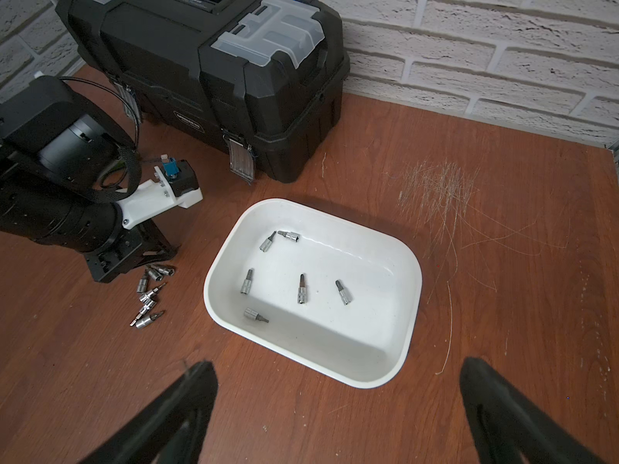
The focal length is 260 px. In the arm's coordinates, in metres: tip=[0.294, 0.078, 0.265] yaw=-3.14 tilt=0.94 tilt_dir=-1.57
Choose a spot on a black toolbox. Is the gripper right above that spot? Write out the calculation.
Black toolbox: at (235, 70)
Spot straight below the gripper: (339, 373)
Gap right in the picture ≈ -0.128 m
Gap up in the picture ≈ 0.295 m
Picture right, in the arm's axes = (cos(yaw), sin(yaw)) = (cos(-3.14), sin(-3.14)) = (-1.000, -0.002)
Picture up, in the arm's axes = (-sin(yaw), cos(yaw)) = (0.002, -1.000)
Move = gap right * picture right + gap up * picture up = -0.128 * (-1.000, -0.002) + 0.295 * (0.002, -1.000) = (0.129, -0.295) m
Target = tip + move = (0.294, 0.078) + (0.129, -0.295) = (0.423, -0.217) m
Length of the move = sqrt(0.129^2 + (-0.295)^2) = 0.322 m
Lined up (within 0.02 m)? 0.322 >= 0.02, so no
